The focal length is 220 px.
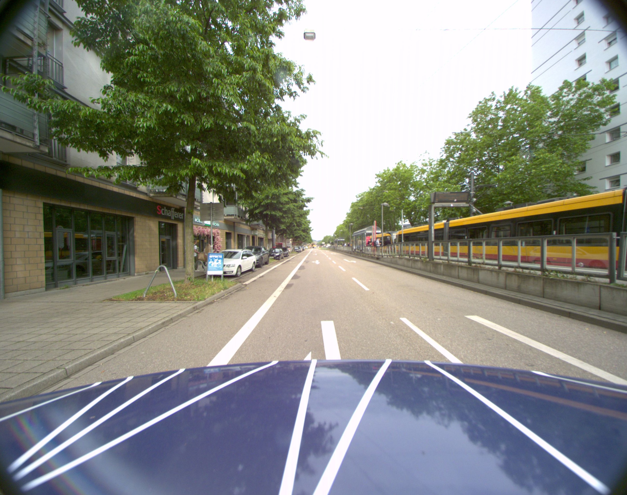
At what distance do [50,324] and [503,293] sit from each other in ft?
36.3

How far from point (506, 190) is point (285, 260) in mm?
27496

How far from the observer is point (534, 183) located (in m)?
23.8

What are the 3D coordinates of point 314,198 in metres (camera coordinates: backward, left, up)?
(-23.75, 0.02, 5.51)

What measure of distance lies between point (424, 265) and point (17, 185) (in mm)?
14867

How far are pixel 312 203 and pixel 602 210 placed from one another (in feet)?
64.5

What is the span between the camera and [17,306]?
602cm

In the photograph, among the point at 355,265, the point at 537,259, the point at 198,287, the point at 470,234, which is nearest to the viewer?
the point at 198,287

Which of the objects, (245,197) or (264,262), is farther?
(264,262)

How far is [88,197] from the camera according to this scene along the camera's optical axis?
28.2 feet

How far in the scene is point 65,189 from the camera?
7.80 metres

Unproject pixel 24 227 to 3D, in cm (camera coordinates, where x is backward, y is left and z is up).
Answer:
(-679, 896, 69)

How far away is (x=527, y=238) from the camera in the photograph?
45.8 ft

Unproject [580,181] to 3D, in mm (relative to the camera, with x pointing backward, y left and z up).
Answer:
(-28471, -34381, 8801)

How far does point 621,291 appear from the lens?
4121 mm

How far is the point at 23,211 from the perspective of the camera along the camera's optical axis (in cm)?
678

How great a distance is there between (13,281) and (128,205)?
497 cm

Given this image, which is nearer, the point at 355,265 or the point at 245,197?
the point at 245,197

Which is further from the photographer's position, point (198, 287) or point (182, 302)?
point (198, 287)

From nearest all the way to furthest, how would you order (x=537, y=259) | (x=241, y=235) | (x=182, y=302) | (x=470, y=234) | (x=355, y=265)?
(x=182, y=302) → (x=537, y=259) → (x=355, y=265) → (x=470, y=234) → (x=241, y=235)

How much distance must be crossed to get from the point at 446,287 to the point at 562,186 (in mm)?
29551

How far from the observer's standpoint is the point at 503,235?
52.8ft

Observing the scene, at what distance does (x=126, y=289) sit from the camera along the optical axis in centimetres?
852
